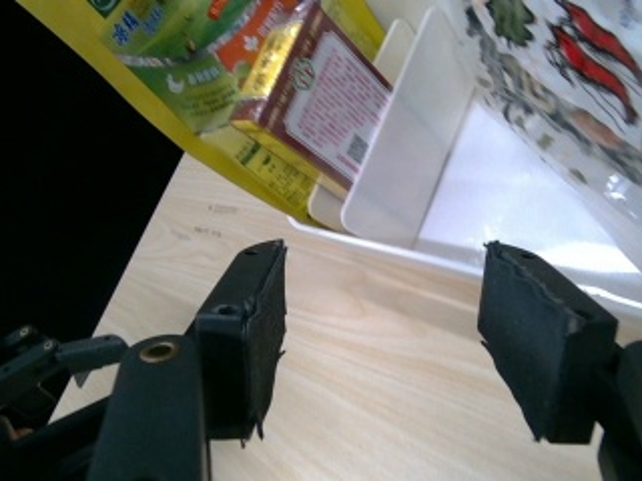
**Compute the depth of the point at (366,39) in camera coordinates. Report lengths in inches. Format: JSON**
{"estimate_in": 10.1}

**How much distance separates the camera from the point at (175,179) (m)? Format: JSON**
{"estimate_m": 0.513}

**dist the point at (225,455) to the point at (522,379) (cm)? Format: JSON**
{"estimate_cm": 25.2}

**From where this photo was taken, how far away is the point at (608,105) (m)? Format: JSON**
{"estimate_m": 0.135}

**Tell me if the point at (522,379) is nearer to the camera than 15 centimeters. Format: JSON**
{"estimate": true}

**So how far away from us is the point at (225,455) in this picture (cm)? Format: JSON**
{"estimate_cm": 28.4}

